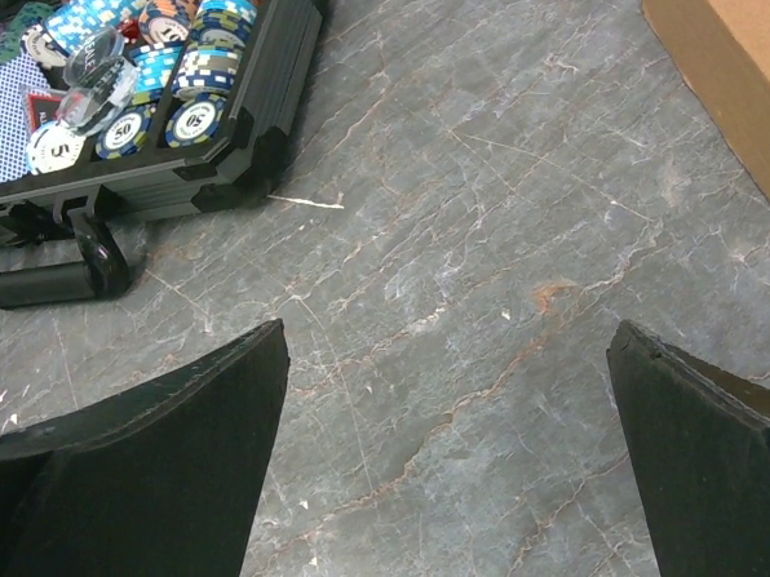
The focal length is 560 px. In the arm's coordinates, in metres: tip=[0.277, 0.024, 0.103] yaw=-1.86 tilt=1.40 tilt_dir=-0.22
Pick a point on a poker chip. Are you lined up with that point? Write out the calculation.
Poker chip: at (195, 121)
Going straight down, the gripper lands at: (532, 417)
Error right in the image ≈ -0.170 m
Error up in the image ≈ 0.169 m
Image right, in the arm's axes = (cos(yaw), sin(yaw)) = (cos(-1.86), sin(-1.86)) = (-0.285, -0.958)
Image up, in the arm's axes = (-sin(yaw), cos(yaw)) = (0.958, -0.285)
Move = error right × image right + error up × image up = -0.170 × (-0.285, -0.958) + 0.169 × (0.958, -0.285) = (0.210, 0.115) m
Goal = tip + move = (0.277, 0.024) + (0.210, 0.115) = (0.487, 0.139) m
Length of the move = √(0.210² + 0.115²) = 0.239 m
Lined up (within 0.02 m)? 0.239 ≥ 0.02, so no
